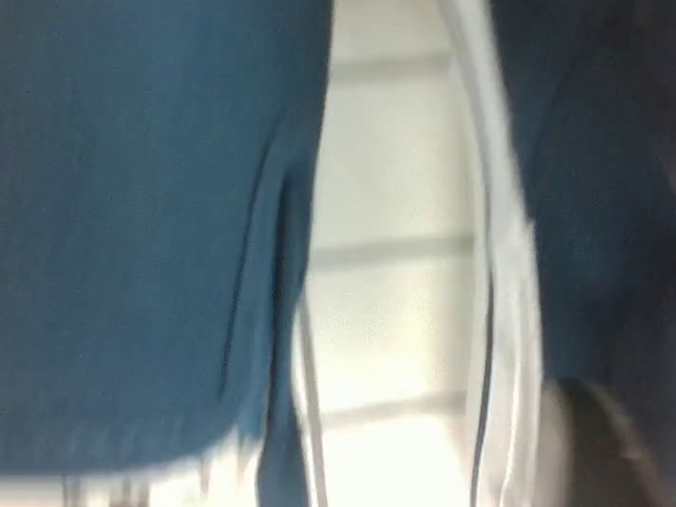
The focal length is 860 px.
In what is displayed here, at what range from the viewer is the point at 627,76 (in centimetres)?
15.5

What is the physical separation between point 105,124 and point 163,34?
21 mm

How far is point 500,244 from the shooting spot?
171 millimetres

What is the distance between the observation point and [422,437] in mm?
196

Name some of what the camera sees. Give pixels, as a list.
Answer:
- shoes [57,175]

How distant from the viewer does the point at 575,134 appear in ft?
0.526

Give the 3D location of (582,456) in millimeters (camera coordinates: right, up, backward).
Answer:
(26, -22, -94)

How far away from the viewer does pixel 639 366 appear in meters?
0.156

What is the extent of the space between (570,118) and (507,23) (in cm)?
2.1

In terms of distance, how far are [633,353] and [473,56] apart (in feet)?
0.201

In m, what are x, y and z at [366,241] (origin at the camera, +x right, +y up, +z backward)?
(0.006, 0.002, -0.179)

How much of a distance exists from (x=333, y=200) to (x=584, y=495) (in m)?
0.097

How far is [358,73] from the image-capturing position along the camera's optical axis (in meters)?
0.165

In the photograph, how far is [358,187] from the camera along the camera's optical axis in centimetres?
17.5

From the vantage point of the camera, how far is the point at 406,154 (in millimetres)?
172
